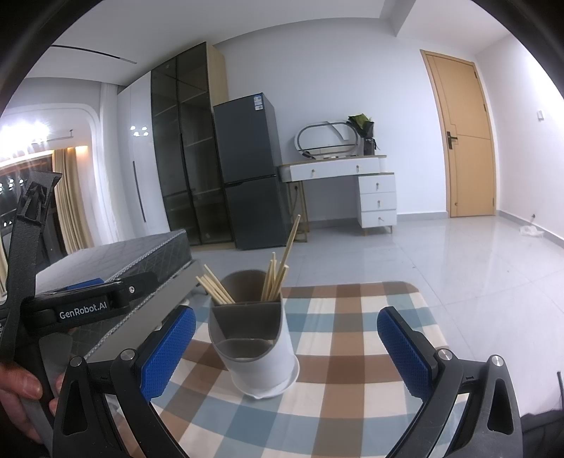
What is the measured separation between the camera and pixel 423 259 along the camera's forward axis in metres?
1.298

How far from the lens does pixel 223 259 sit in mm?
1865

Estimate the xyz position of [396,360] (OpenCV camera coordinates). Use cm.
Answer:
(4.7, 5.0, 7.6)

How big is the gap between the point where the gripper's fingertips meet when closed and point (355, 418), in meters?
0.240

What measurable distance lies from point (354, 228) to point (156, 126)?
95.16 inches

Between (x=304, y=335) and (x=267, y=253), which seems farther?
(x=267, y=253)

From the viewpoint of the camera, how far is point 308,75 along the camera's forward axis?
178.9 cm

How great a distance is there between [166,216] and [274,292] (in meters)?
2.299

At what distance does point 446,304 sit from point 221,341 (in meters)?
1.041

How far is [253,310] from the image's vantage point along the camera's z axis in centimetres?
28.9

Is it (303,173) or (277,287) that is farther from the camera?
(303,173)

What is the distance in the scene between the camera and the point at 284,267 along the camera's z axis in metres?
0.273

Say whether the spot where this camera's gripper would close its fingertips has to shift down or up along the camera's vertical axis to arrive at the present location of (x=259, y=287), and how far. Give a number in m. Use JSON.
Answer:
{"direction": "down", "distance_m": 0.027}

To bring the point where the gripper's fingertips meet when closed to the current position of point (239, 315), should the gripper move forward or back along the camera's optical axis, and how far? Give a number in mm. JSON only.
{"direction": "forward", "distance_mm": 164}

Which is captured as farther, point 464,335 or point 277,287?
point 464,335

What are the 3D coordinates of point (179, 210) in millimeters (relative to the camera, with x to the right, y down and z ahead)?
(-1140, -364, 2077)

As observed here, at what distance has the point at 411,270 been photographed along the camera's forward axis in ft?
3.920

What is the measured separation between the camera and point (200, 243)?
2177mm

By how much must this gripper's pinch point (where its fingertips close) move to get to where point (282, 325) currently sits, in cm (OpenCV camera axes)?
(-0.8, 6.5, 13.1)

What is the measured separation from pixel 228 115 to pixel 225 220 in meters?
0.994

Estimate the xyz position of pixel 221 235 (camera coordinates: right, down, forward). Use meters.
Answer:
(-0.669, -0.088, 2.121)

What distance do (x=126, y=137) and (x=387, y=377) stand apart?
3.066 meters

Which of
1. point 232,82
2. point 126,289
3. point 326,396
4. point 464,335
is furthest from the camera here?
point 232,82

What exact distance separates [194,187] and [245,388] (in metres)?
2.061

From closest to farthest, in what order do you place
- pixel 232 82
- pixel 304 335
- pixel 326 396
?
1. pixel 326 396
2. pixel 304 335
3. pixel 232 82

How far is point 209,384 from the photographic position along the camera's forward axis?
0.998ft

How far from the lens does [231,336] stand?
11.88 inches
